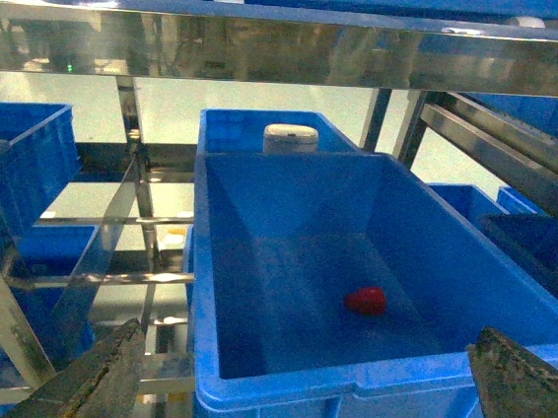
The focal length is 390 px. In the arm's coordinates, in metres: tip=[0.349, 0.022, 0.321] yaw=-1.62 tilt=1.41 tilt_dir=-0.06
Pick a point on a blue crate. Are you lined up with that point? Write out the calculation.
Blue crate: at (276, 395)
Where the gripper would land if lowered vertically: below the image
Error right in the image ~ 0.006 m
Error up in the image ~ 0.083 m
Image right, in the arm's axes = (cos(yaw), sin(yaw)) = (cos(-1.62), sin(-1.62)) = (-0.049, -0.999)
Image up, in the arm's axes = (-sin(yaw), cos(yaw)) = (0.999, -0.049)
Move = error right * image right + error up * image up = 0.006 * (-0.049, -0.999) + 0.083 * (0.999, -0.049) = (0.083, -0.010) m
New position = tip + move = (0.349, 0.022) + (0.083, -0.010) = (0.432, 0.012) m
Distance to move = sqrt(0.083**2 + (-0.010)**2) = 0.084 m
Lined up (within 0.02 m)? 0.084 >= 0.02, so no
